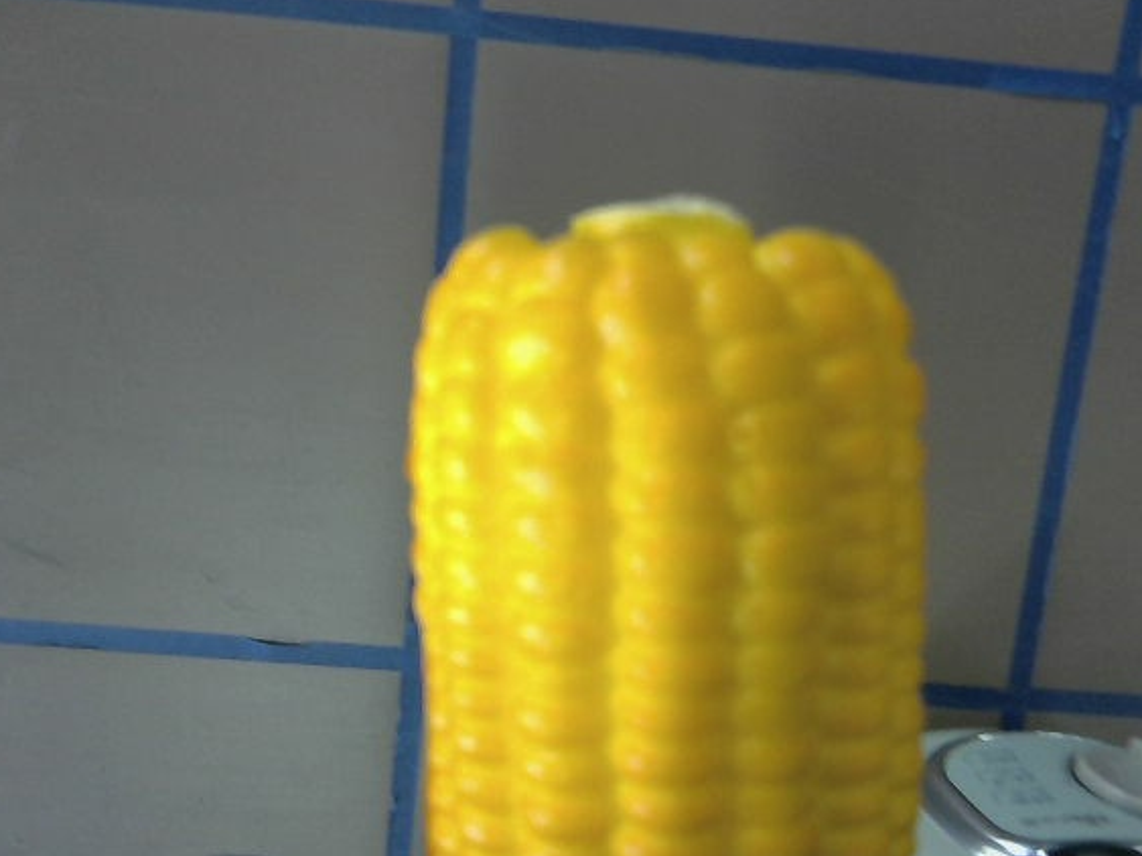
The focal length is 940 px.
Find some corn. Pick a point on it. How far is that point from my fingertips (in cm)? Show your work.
Where the fingertips would meet: pixel (637, 812), depth ≈ 16.0 cm
Corn: pixel (666, 463), depth ≈ 8.2 cm
Ahead = object depth − fingertip depth = 8.2 − 16.0 = -7.8 cm
Right of the fingertips ≈ -0.3 cm
Down from the fingertips ≈ -5.9 cm
Straight-line distance = √(ahead² + right² + down²) = √((-7.8)² + (-0.3)² + (-5.9)²) = 9.8 cm
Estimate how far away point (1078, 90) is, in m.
0.34
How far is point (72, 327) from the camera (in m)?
0.34
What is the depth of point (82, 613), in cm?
35.0
